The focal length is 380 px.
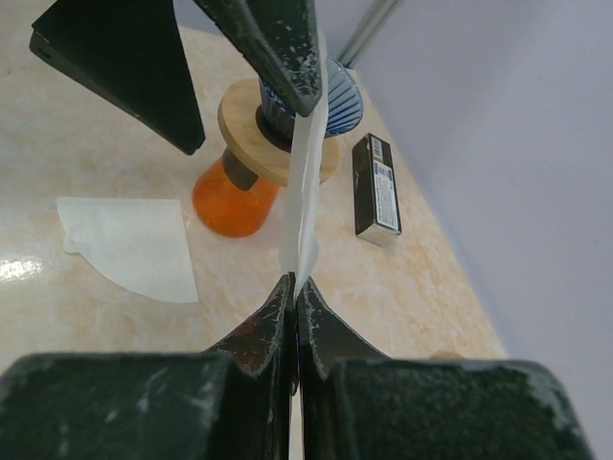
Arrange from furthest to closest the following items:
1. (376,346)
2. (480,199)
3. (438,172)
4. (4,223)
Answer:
(438,172) > (480,199) > (376,346) > (4,223)

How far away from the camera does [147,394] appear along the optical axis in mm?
32

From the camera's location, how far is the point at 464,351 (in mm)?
539

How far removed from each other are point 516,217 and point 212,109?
481 mm

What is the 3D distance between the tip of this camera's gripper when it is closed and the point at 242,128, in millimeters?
200

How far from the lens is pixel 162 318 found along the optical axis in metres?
0.343

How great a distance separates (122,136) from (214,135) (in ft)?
0.374

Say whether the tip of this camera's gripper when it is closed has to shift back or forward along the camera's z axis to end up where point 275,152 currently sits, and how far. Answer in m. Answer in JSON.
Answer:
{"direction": "forward", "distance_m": 0.168}

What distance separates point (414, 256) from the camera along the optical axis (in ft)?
1.924

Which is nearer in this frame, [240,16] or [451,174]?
[240,16]

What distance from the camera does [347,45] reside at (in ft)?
2.583

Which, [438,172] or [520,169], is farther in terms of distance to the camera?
[438,172]

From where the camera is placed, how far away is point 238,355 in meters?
0.075

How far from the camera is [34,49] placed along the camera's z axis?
0.157m

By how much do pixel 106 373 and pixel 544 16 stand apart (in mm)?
688

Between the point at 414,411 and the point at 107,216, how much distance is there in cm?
38.9

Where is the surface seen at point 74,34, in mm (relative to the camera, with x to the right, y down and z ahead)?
(-95, -81, 152)

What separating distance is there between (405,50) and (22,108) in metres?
0.621

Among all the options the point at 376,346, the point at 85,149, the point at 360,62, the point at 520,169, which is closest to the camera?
the point at 85,149

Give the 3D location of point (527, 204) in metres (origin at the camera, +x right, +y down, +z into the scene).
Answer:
(0.335, -0.043, 0.564)

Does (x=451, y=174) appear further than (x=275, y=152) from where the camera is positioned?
Yes

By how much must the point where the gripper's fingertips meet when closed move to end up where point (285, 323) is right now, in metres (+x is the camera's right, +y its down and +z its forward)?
(-0.002, 0.004, -0.049)

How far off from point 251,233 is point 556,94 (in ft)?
1.536

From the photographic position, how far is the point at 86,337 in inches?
11.95

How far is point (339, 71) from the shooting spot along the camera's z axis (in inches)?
12.47

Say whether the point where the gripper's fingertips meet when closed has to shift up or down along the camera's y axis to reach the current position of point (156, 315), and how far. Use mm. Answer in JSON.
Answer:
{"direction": "down", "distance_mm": 55}

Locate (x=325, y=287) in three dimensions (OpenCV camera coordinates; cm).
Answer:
(2.3, 6.6, 46.2)
